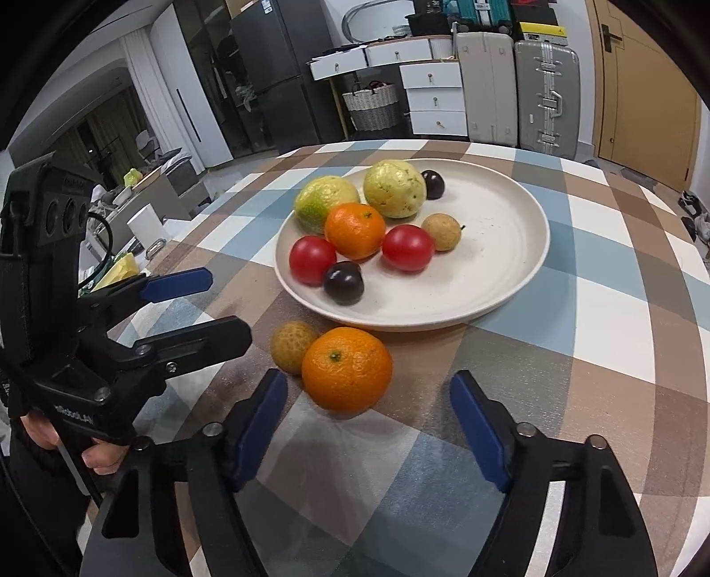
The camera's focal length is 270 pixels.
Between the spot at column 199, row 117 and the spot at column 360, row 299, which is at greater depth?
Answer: spot at column 199, row 117
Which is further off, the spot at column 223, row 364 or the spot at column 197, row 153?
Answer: spot at column 197, row 153
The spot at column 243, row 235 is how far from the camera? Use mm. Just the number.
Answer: 288
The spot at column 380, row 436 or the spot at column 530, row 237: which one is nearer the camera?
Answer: spot at column 380, row 436
